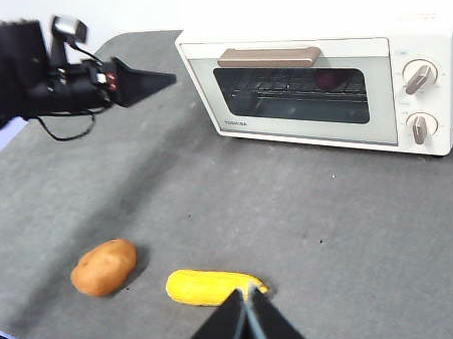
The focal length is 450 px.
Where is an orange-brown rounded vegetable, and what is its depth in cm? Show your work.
Pixel: (102, 269)
Edges: (81, 291), (130, 242)
Span in the image = sqrt((130 - 81)^2 + (291 - 242)^2) = 69 px
Physical span: about 9.1 cm
Depth = focal length * physical span / span in the image = 450 * 9.1 / 69 = 59.3 cm
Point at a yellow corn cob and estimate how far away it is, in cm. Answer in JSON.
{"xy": [198, 288], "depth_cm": 55.3}
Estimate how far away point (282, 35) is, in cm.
54.4
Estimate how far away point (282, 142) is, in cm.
72.7
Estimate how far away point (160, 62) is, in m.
1.008
